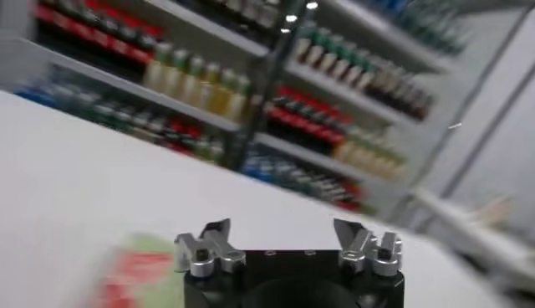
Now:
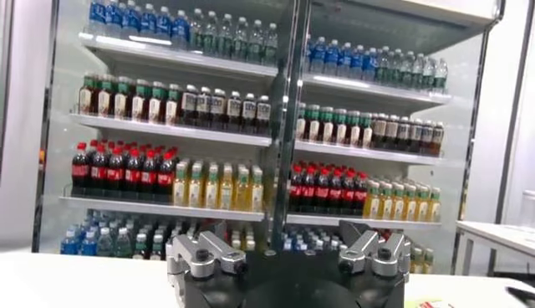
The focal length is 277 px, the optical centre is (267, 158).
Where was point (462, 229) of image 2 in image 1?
[411, 194]
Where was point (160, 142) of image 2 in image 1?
[144, 13]
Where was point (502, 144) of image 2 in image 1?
[479, 133]
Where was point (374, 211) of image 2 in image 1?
[344, 155]
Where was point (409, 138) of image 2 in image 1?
[401, 98]
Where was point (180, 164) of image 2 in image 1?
[162, 45]
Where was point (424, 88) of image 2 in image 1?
[438, 50]
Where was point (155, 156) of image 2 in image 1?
[135, 26]
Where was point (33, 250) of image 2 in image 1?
out of view
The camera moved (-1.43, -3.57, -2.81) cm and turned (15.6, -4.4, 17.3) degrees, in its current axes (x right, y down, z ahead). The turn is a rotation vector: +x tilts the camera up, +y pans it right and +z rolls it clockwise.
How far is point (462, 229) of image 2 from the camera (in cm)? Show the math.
In image 1: (411, 194)
Lens distortion: small
Without the rotation = (411, 194) rotated by (-15.6, 4.4, -17.3) degrees = (465, 224)
Shift in y = 224 - 229 = -5 px, too small to triangulate
Estimated depth ≈ 132.3 cm
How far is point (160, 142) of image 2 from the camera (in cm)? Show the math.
In image 1: (144, 13)
Lens distortion: small
Without the rotation = (144, 13) rotated by (-15.6, 4.4, -17.3) degrees = (154, 135)
Shift in y = 135 - 142 = -7 px, too small to triangulate
Estimated depth ≈ 150.4 cm
